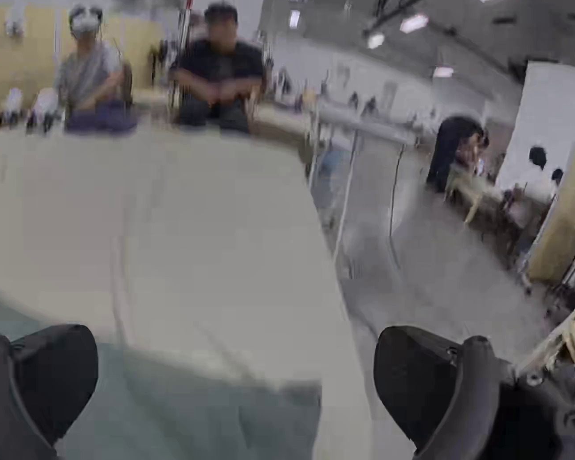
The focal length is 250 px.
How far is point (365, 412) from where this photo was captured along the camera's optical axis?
288 millimetres

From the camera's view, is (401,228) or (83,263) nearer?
(83,263)

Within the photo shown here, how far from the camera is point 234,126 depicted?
134.9 centimetres

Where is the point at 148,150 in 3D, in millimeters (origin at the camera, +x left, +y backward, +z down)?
(574, -907, -335)

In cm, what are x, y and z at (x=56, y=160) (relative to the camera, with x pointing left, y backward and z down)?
(84.3, -63.5, -24.9)

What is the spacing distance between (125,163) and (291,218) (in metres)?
0.626

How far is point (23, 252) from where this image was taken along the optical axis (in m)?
0.290

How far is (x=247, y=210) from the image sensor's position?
0.685m

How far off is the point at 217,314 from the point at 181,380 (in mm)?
123

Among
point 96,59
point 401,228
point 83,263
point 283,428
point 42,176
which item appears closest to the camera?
point 283,428

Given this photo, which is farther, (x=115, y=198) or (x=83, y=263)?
(x=115, y=198)

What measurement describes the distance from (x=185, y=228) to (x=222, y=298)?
8.44 inches

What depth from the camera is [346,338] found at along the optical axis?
39.7 cm

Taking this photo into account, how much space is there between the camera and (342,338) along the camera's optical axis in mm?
396

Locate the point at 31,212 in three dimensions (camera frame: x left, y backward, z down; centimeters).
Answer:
(59.9, -38.1, -2.6)

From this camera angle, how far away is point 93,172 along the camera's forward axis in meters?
0.638

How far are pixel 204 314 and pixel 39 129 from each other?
1.528 m

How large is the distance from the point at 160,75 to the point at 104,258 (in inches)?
138.37

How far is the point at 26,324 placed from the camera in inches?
8.10

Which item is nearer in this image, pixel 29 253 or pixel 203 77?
pixel 29 253

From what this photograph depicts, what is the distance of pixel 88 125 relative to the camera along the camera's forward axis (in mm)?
947

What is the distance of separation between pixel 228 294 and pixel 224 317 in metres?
0.053

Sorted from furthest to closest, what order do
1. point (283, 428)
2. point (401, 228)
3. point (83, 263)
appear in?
point (401, 228)
point (83, 263)
point (283, 428)
